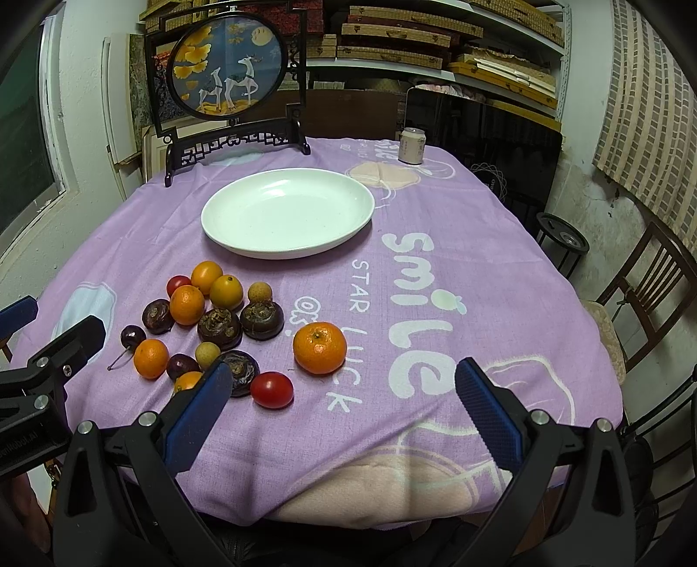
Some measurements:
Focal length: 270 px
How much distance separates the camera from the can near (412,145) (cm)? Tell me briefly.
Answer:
The can near (412,145) has a depth from the camera of 58.7 cm.
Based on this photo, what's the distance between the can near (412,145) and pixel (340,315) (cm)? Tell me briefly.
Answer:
The actual distance between the can near (412,145) and pixel (340,315) is close to 52.1 cm.
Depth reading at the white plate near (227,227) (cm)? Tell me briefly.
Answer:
From where the picture was taken, the white plate near (227,227) is about 36.0 cm away.
